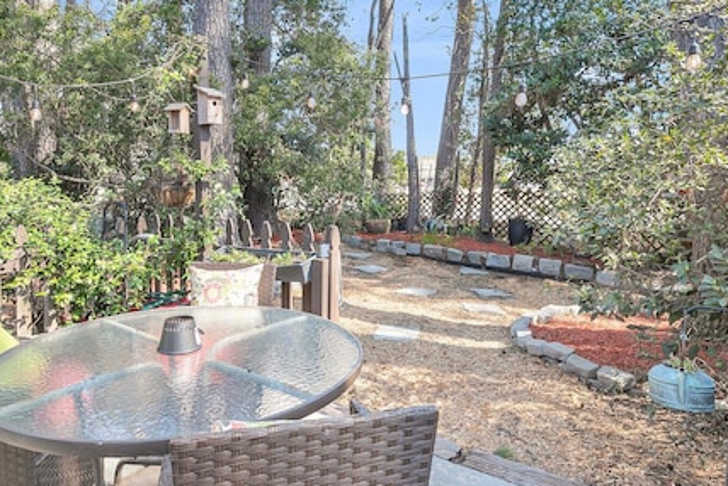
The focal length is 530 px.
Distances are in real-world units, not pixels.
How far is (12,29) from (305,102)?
3384mm

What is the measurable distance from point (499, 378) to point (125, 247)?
280cm

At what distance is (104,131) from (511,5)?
5.69 m

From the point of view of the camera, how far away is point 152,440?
3.77ft

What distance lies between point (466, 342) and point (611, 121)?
1949mm

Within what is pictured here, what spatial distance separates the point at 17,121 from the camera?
17.6 ft

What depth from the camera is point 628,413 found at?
2.92 metres

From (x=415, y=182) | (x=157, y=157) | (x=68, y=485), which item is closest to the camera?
(x=68, y=485)

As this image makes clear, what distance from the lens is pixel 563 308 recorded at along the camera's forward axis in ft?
15.3

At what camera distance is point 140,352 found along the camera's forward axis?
1.72 meters

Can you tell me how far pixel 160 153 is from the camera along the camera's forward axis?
5.14 m

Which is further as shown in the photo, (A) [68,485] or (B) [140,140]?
(B) [140,140]

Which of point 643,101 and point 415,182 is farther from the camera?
point 415,182

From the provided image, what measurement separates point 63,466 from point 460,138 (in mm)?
8518

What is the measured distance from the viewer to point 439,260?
7385 mm

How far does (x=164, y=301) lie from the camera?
12.6 ft

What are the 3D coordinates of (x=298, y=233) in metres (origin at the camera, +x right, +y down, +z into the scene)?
(-1.07, -0.17, 8.52)

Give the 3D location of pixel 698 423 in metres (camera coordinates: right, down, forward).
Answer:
(1.63, 0.88, 2.76)

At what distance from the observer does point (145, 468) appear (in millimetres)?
2269

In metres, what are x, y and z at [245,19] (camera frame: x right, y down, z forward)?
(-1.63, -3.09, 7.01)

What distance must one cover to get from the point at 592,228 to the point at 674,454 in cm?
105

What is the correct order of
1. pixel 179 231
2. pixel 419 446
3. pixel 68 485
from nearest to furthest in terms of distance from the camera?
pixel 419 446 → pixel 68 485 → pixel 179 231

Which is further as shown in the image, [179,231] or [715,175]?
[179,231]
